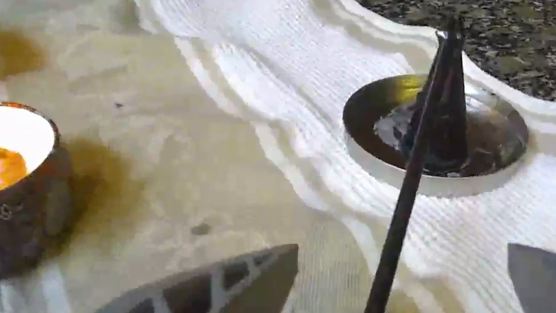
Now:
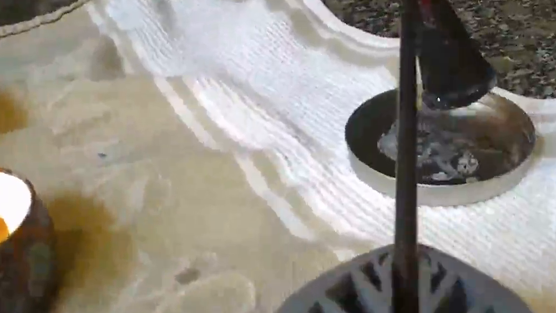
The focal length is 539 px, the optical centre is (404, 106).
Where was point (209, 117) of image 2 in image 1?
[227, 82]
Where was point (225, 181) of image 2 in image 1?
[242, 146]
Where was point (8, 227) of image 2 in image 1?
[27, 163]
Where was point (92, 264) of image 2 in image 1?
[106, 211]
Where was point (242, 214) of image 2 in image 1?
[255, 177]
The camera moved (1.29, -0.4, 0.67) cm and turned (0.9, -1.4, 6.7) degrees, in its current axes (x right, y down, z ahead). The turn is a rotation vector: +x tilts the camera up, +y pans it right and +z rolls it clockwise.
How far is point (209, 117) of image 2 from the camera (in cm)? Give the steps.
Same point in image 1: (227, 82)
Lens distortion: small
Corrected for the turn = (227, 82) rotated by (-0.9, 1.4, -6.7) degrees = (240, 110)
Shift in x = 240 − 209 = 31 px
Pixels from centre = 240 − 404 = -164 px
Depth = (focal length × move right − pixels from centre × move ahead) / shift = (539 × 1.29 − (-164) × 0.67) / 31 = (695.31 − (-109.88)) / 31 = 805.19 / 31 = 26.0 cm
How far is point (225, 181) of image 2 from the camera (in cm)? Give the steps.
Same point in image 1: (242, 146)
Lens distortion: small
Corrected for the turn = (242, 146) rotated by (-0.9, 1.4, -6.7) degrees = (262, 172)
Shift in x = 262 − 225 = 37 px
Pixels from centre = 262 − 404 = -142 px
Depth = (focal length × move right − pixels from centre × move ahead) / shift = (539 × 1.29 − (-142) × 0.67) / 37 = (695.31 − (-95.14)) / 37 = 790.45 / 37 = 21.4 cm
